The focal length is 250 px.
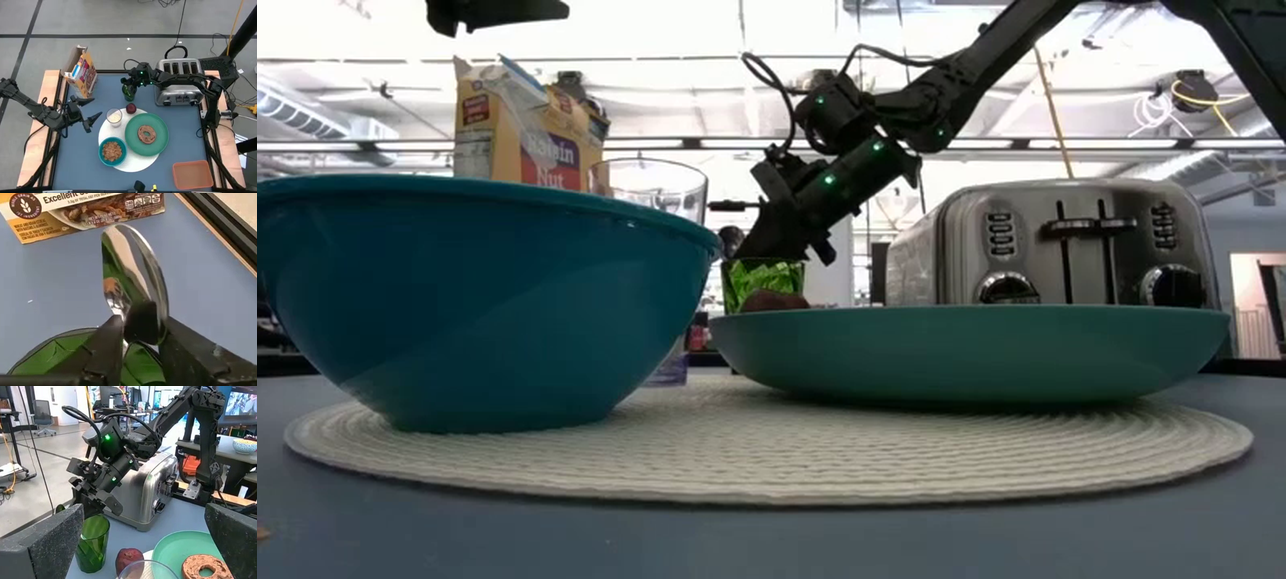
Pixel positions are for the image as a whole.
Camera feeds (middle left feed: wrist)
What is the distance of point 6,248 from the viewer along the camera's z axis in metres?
0.324

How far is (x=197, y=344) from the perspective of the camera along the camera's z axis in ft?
0.246

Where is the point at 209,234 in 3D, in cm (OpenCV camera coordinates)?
(9.2, -6.3, 28.4)

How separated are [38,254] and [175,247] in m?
0.172

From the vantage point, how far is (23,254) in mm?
313

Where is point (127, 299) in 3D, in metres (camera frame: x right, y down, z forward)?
(-0.001, 0.004, 0.105)

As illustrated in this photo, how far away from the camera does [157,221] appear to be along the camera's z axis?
308mm

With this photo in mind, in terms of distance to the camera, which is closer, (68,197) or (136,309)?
(136,309)

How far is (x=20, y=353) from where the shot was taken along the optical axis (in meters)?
0.237

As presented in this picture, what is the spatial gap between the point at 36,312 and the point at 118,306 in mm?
175

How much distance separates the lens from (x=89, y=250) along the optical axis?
298mm

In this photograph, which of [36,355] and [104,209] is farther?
[104,209]

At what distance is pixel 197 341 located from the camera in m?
0.077

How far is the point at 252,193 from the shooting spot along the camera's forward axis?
155.4 centimetres

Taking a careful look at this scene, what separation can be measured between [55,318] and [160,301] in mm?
183

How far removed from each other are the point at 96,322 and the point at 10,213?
0.170 m

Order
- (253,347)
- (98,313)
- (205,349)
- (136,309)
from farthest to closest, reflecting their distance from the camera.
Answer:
(98,313) > (253,347) > (136,309) > (205,349)
